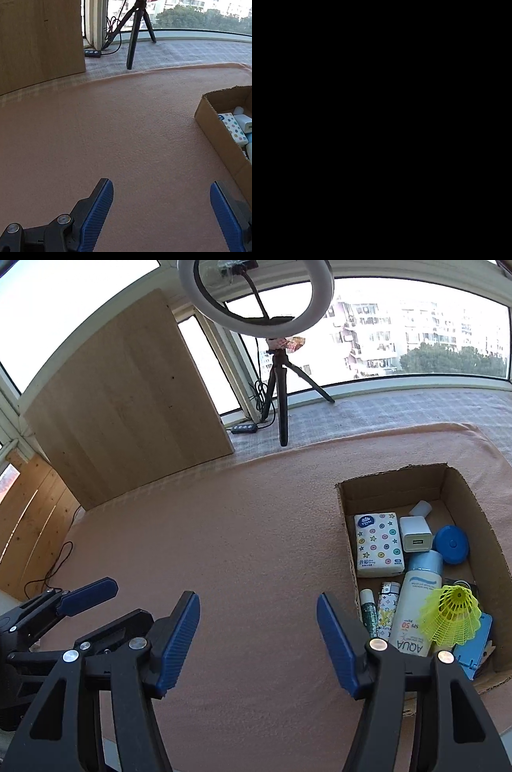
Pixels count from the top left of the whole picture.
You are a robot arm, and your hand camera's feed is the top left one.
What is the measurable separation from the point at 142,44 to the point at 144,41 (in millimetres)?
27

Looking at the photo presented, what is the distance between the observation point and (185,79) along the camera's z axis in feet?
1.504

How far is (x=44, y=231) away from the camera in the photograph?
2.78 inches

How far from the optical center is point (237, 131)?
306 millimetres

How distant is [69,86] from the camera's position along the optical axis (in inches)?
16.82

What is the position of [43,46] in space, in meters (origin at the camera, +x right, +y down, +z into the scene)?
(-0.202, -0.185, 0.386)

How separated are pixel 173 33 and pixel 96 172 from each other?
1.863ft

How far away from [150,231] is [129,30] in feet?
1.941

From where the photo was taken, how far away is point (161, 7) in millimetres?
552

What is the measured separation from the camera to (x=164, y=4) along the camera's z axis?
54.5 cm

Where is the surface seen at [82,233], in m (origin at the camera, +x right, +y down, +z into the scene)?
(-0.021, 0.047, 0.072)

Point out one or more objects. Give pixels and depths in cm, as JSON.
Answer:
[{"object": "cardboard box", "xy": [210, 115], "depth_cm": 31.1}]

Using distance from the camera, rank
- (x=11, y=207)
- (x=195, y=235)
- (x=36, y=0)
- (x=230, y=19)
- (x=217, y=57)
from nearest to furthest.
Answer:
1. (x=195, y=235)
2. (x=11, y=207)
3. (x=36, y=0)
4. (x=217, y=57)
5. (x=230, y=19)

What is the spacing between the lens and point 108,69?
1.562ft

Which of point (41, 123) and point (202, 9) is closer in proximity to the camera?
point (41, 123)

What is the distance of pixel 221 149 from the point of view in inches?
11.85

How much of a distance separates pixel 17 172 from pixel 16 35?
0.969ft
